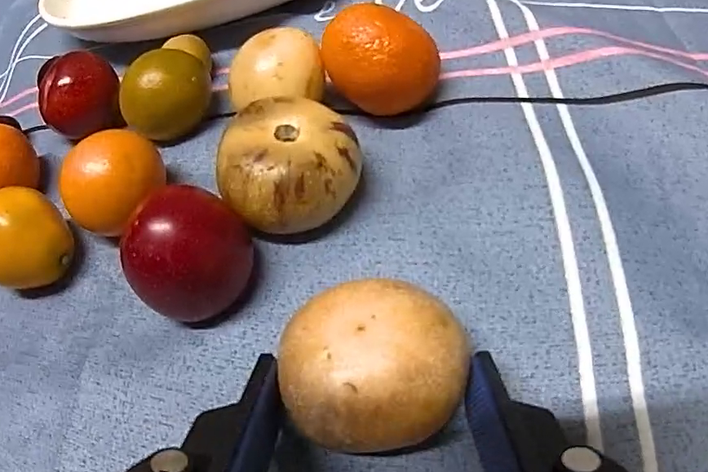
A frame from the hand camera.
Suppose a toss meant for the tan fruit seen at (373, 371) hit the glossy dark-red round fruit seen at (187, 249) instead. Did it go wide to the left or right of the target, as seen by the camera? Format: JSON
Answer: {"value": "left"}
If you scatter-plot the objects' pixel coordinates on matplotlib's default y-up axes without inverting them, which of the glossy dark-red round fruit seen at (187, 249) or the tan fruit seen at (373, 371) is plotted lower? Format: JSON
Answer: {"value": "the glossy dark-red round fruit"}
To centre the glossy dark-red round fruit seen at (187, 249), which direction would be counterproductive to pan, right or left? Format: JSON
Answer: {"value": "right"}
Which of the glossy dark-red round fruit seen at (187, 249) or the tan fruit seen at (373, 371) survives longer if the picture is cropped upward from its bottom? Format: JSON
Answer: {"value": "the glossy dark-red round fruit"}
